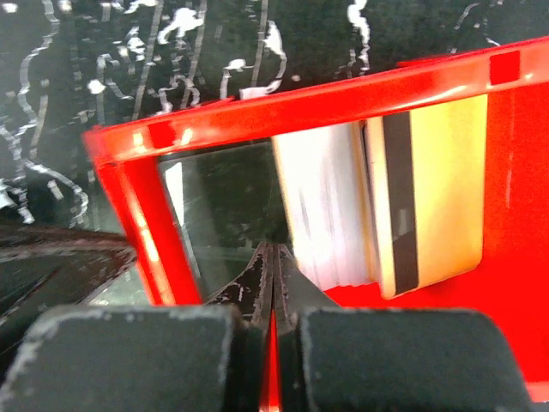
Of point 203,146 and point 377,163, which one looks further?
point 377,163

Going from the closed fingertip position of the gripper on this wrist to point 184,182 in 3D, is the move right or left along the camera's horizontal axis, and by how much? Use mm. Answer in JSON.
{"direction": "left", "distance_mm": 48}

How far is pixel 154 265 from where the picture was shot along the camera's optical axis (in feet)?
0.494

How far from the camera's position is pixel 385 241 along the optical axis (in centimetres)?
15.0

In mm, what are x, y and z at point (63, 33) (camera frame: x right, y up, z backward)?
(-102, 83, -158)

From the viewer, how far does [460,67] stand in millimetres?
80

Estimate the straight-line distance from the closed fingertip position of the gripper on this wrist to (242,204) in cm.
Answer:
4.4

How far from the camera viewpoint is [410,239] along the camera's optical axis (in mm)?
151

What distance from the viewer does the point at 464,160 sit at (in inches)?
5.58

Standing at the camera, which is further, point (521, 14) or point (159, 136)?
point (521, 14)

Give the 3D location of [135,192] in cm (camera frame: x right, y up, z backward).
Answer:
(-5.9, 0.7, -13.8)

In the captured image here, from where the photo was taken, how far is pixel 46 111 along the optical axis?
0.564ft

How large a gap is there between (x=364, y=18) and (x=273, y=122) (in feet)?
0.305

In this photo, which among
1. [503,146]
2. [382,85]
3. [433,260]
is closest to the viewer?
[382,85]

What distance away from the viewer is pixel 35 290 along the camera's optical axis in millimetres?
121

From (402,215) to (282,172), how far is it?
5.6cm

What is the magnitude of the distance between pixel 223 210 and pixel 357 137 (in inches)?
3.27

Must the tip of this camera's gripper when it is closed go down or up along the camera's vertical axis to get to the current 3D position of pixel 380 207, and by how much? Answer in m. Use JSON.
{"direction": "up", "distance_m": 0.020}

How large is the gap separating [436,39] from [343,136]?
2.46 inches

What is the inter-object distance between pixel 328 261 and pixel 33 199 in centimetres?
17.0

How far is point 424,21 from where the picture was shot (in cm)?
14.5

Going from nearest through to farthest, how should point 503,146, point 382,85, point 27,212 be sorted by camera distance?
point 382,85 < point 503,146 < point 27,212

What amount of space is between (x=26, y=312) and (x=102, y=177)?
58 mm

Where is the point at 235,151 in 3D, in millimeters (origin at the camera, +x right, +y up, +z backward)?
(-22, 30, -172)

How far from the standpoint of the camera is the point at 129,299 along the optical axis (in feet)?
0.699

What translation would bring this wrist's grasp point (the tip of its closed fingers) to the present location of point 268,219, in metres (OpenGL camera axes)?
(-0.004, 0.014, -0.036)
